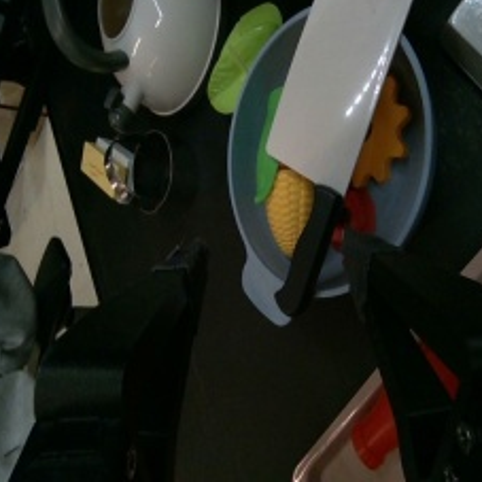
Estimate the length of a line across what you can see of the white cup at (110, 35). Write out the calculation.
Actual size: about 12.0 cm
Edges: (52, 35), (217, 35)
Size in pixels = 217 - 52 = 165 px
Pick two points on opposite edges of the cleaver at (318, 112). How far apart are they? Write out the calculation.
Actual size: about 5.0 cm
Edges: (280, 100), (367, 129)
Size in pixels = sqrt((367 - 280)^2 + (129 - 100)^2) = 92 px
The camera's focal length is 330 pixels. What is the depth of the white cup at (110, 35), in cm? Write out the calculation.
Distance from the camera = focal length * actual size / size in pixels = 330 * 12.0 / 165 = 24.0 cm
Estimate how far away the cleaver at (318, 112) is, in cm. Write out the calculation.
Distance from the camera = focal length * actual size / size in pixels = 330 * 5.0 / 92 = 17.9 cm
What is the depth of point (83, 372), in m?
0.071
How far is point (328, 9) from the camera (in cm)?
17.3
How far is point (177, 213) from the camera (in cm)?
31.9
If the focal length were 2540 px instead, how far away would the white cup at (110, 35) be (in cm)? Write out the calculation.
Distance from the camera = focal length * actual size / size in pixels = 2540 * 12.0 / 165 = 184.7 cm
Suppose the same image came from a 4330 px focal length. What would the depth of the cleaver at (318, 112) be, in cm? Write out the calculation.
Distance from the camera = focal length * actual size / size in pixels = 4330 * 5.0 / 92 = 235.3 cm
